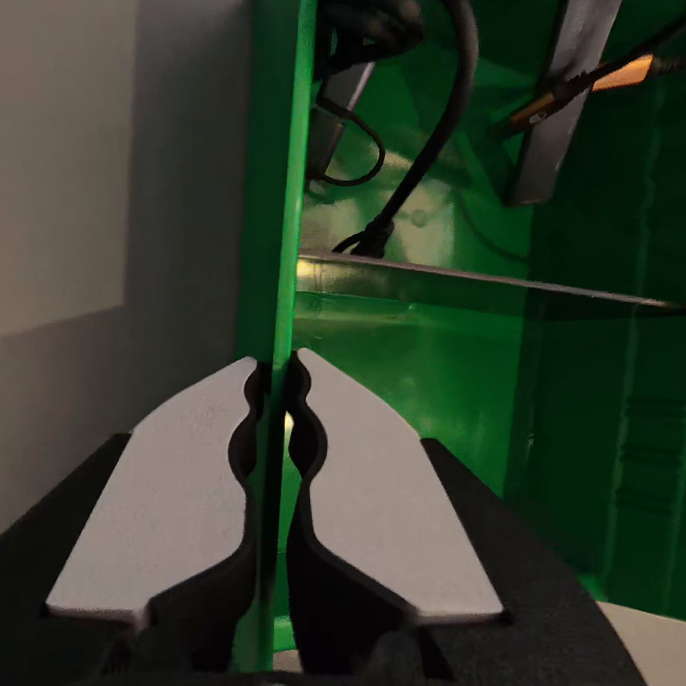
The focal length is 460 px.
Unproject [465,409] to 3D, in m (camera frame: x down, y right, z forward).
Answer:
(0.041, 0.067, 0.271)

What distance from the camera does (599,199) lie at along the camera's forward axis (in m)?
0.27

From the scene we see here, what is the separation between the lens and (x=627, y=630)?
336mm

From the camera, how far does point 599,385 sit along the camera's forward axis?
0.27m

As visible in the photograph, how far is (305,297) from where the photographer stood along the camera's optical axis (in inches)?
8.89

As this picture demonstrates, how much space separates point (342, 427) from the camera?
0.319 ft

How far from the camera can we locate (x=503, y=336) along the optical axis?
0.933ft

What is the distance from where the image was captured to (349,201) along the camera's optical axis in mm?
238

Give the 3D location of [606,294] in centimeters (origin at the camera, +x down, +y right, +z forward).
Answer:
(-1.8, 11.1, 22.1)

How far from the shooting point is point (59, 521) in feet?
0.22

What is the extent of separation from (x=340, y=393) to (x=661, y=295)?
208 millimetres

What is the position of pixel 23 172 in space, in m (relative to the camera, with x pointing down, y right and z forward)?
(-0.066, -0.127, 0.175)

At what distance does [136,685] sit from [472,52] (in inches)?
6.19

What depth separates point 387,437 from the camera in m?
0.10
